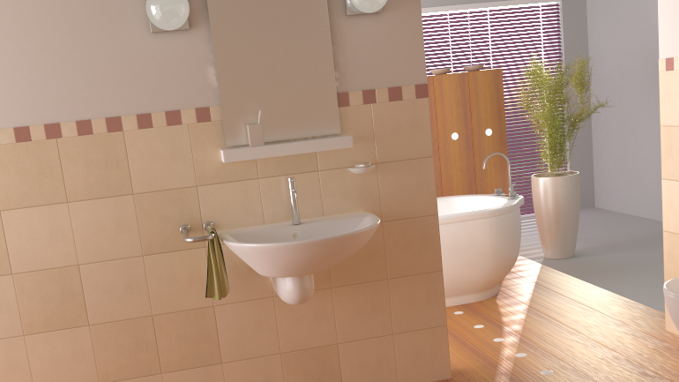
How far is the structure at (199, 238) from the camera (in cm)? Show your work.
Endpoints: (182, 233), (215, 230)
Physical span ≈ 13.7 cm
Span in pixels = √((215 − 182)² + (233 − 230)²) = 33 px
Focal length ≈ 780 px
Depth = focal length × physical span ÷ span in pixels = 780 × 13.7 ÷ 33 = 323.8 cm
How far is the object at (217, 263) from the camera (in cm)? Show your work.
Endpoints: (215, 230), (213, 298)
Physical span ≈ 28.5 cm
Span in pixels = √((215 − 213)² + (298 − 230)²) = 68 px
Depth = focal length × physical span ÷ span in pixels = 780 × 28.5 ÷ 68 = 326.9 cm
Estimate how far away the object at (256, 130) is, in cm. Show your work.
Endpoints: (259, 110), (263, 145)
Physical span ≈ 14.7 cm
Span in pixels = √((263 − 259)² + (145 − 110)²) = 35 px
Depth = focal length × physical span ÷ span in pixels = 780 × 14.7 ÷ 35 = 327.6 cm
